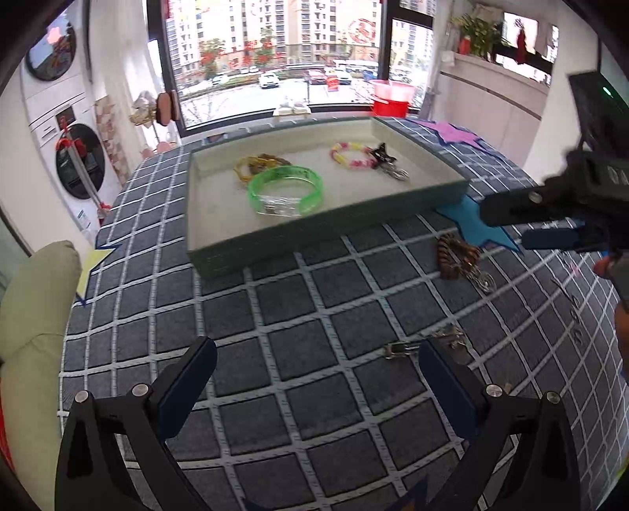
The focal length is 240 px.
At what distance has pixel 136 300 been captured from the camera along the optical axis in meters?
0.165

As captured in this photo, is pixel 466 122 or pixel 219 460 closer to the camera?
pixel 219 460

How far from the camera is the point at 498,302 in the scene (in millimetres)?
161

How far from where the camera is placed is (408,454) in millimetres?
101

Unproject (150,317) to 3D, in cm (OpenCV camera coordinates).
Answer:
(-13.2, 3.9, 15.7)

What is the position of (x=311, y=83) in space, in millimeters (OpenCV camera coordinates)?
(-47, -1524, 1566)

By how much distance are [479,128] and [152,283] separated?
6.738 ft

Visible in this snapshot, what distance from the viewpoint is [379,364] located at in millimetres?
138

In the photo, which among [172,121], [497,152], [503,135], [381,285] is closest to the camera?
[381,285]

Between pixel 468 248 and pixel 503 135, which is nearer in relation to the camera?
pixel 468 248

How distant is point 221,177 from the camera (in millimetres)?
272

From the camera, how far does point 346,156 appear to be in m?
0.294

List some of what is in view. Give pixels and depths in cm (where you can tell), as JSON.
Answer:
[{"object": "green bangle", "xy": [285, 190]}, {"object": "silver charm", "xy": [396, 173], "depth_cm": 26.3}, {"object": "shallow grey tray", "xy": [274, 243], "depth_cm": 17.8}, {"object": "gold chain", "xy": [256, 164]}, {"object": "green sofa", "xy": [26, 354]}, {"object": "silver clip", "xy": [400, 349], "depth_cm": 14.2}]

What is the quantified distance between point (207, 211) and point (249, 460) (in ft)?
0.733

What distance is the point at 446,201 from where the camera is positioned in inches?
9.05

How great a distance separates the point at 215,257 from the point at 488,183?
1.209 feet

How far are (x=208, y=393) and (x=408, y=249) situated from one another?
18.8 centimetres

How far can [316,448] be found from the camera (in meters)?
0.107
